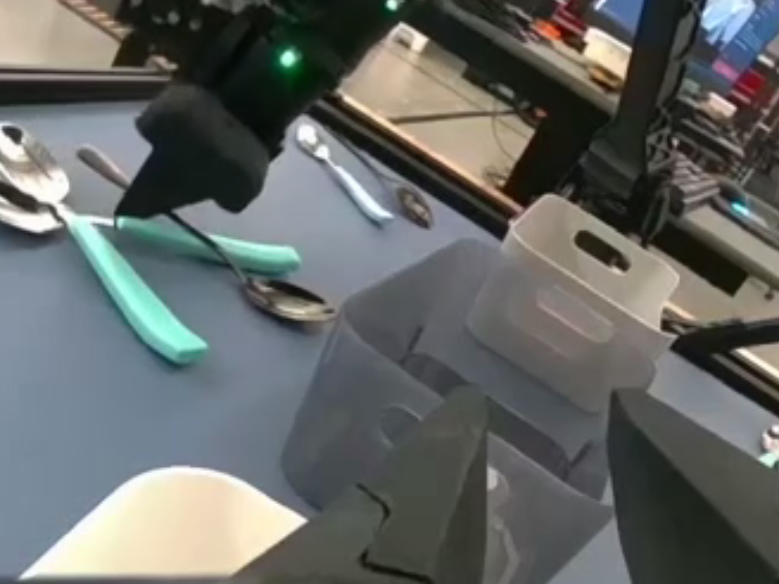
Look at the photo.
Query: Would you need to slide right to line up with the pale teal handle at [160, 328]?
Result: no
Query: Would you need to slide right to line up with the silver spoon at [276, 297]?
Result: no
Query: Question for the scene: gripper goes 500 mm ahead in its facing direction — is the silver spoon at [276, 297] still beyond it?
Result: no
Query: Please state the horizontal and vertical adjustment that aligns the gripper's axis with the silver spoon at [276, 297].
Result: 13.0 cm left, then 10.4 cm down
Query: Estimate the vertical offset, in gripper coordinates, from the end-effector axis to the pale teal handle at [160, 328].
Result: 8.5 cm down
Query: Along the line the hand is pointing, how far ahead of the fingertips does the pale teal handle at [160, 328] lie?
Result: 23.1 cm
